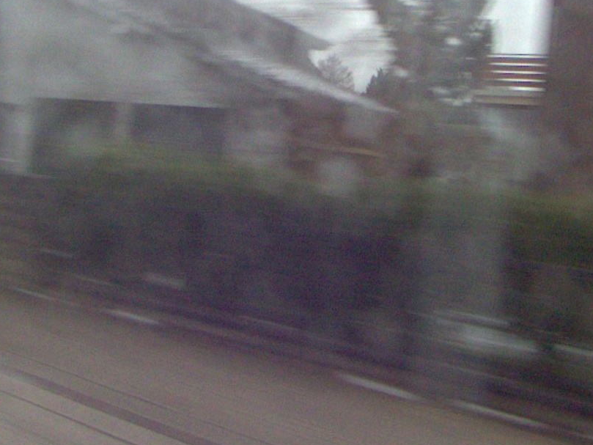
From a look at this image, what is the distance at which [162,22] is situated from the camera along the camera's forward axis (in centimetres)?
744

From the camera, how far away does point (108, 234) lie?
6.82 m

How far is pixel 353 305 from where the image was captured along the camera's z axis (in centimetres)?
577

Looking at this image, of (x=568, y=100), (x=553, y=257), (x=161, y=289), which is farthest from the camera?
(x=568, y=100)

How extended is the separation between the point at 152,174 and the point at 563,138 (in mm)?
11766

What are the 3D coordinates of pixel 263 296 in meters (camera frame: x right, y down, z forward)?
(-0.29, 0.61, 6.31)

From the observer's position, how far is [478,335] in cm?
539

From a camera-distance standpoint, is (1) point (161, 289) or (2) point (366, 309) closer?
(2) point (366, 309)

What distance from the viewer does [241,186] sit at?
6.12 m

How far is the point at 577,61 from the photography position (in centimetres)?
1572

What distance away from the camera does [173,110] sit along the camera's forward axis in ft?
45.9

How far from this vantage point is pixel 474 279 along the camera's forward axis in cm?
501

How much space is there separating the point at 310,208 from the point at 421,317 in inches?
46.3

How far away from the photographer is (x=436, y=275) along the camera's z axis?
537cm

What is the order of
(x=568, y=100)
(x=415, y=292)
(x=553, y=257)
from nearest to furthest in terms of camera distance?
(x=553, y=257) < (x=415, y=292) < (x=568, y=100)

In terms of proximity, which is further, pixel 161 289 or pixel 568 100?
pixel 568 100

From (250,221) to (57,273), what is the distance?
2366mm

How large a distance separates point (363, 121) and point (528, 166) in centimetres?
1026

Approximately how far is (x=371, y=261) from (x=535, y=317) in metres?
1.21

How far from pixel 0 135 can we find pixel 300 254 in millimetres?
3358

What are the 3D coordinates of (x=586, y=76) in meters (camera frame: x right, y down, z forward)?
(6.14, -3.00, 15.65)

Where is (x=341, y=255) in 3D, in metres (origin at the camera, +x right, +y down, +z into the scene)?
(0.34, 0.24, 5.74)

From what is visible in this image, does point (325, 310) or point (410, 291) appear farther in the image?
point (325, 310)
